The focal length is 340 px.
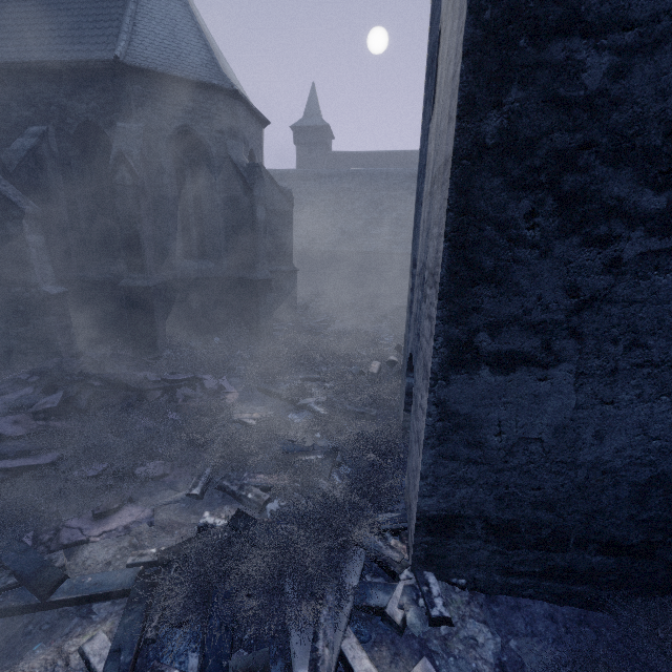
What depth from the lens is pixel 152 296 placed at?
8.59 m

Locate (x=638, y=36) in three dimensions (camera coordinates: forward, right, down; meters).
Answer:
(2.23, 2.01, -1.99)

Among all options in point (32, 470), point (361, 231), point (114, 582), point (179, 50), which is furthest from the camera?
point (361, 231)

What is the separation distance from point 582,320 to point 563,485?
1.53 m

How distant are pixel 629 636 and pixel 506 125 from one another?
434 centimetres

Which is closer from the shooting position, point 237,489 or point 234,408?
point 237,489

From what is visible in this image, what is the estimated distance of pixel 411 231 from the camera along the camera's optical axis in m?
22.8

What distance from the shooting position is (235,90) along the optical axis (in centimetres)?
959

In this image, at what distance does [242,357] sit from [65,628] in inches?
280

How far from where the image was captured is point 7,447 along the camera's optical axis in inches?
193

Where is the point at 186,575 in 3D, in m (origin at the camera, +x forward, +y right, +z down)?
(3.24, -1.44, 2.31)

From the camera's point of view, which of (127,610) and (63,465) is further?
(63,465)

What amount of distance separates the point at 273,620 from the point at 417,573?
4.86ft

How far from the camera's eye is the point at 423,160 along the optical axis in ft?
15.5

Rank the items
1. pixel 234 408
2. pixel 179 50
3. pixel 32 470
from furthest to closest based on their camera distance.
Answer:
pixel 179 50 → pixel 234 408 → pixel 32 470

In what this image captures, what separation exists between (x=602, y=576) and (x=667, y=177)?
3.55 meters

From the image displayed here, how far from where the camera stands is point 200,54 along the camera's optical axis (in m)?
9.50

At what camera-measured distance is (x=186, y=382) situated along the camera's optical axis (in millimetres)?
7465

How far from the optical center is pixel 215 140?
9.66 meters

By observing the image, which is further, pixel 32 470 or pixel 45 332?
pixel 45 332

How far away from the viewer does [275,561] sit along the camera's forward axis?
3262mm

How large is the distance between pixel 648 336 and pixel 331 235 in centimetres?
2192

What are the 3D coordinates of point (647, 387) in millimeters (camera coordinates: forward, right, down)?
(2756, 2553, 426)
